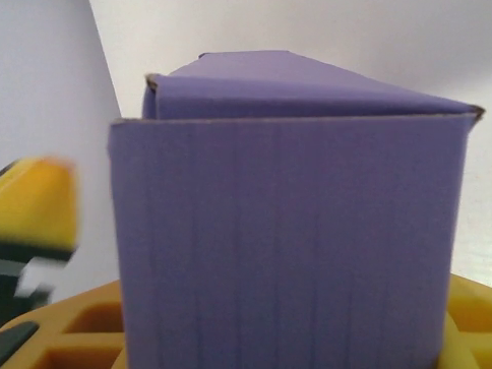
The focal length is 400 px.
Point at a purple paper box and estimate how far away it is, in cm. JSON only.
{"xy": [286, 183], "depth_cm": 5.0}
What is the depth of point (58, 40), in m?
0.649
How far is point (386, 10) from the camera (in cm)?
21.2
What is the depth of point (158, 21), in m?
0.461
